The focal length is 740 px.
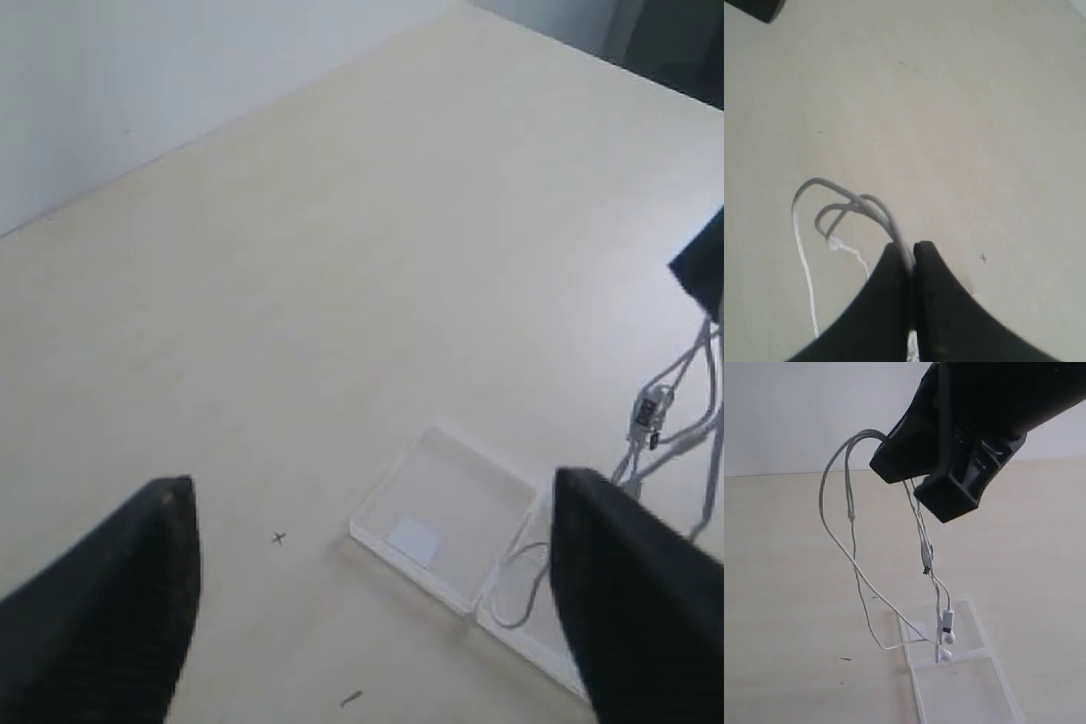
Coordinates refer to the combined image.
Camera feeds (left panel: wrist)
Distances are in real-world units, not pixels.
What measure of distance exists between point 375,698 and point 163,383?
270mm

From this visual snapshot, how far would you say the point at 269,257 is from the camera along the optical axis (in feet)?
2.168

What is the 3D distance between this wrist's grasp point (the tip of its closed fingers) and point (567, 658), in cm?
37.6

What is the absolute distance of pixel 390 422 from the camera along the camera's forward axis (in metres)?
0.551

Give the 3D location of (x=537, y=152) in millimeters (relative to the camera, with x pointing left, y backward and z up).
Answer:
(-187, -782, 222)

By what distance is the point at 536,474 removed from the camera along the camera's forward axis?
1.731 feet

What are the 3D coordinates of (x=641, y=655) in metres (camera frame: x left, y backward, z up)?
(-0.032, -0.088, -0.034)

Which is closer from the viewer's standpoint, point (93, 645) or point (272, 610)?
point (93, 645)

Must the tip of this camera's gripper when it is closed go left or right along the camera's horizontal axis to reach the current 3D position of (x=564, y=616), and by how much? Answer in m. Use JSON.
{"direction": "right", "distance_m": 0.029}

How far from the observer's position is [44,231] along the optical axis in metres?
0.671

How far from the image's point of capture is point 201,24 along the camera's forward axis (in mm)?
690

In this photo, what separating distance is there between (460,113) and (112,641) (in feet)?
2.665

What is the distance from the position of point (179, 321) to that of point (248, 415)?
11.4 centimetres

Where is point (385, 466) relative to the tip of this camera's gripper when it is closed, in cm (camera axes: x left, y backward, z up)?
(-1.4, -40.6, -4.7)

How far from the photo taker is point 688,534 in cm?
50.4

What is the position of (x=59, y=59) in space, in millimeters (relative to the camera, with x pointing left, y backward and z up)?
(247, -603, 247)

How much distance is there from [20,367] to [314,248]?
262mm

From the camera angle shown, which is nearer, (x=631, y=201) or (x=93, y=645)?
(x=93, y=645)

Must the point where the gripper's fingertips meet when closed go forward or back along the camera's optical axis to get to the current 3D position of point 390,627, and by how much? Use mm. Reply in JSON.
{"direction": "forward", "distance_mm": 334}

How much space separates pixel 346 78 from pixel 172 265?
0.360m

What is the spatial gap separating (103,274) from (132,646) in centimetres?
58.9

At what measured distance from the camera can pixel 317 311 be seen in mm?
620

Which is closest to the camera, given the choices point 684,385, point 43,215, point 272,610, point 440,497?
point 272,610

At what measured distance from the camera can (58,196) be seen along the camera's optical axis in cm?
68.3

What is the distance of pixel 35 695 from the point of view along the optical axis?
0.218 ft

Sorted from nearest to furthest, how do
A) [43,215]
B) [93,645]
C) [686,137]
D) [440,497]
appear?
[93,645], [440,497], [43,215], [686,137]

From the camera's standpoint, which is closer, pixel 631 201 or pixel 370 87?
pixel 631 201
